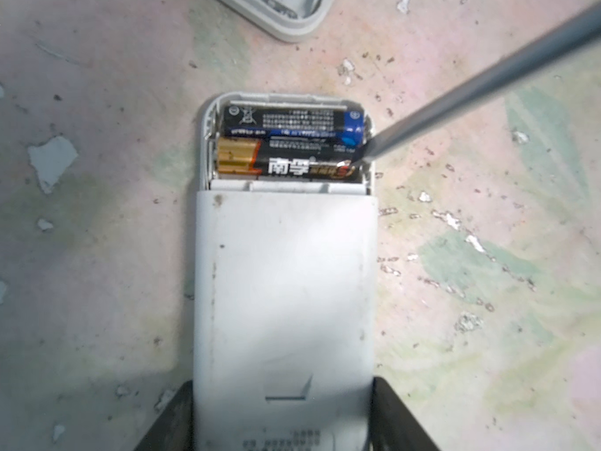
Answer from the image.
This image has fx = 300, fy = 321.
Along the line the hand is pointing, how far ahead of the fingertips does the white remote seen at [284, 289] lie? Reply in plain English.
Roughly 0.2 inches ahead of the tips.
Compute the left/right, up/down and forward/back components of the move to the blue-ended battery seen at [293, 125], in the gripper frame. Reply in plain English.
The fingertips will meet the blue-ended battery seen at [293, 125] after a gripper-frame move of 0.2 inches right, 2.8 inches up and 1.1 inches forward.
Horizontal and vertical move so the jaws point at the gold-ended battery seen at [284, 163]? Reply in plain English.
Move 0.1 inches right and 2.5 inches up to align with the gold-ended battery seen at [284, 163].
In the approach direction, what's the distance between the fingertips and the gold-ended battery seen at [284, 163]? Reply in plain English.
0.9 inches forward.
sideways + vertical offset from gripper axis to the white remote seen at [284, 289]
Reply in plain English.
Roughly 0.1 inches right and 1.3 inches up.
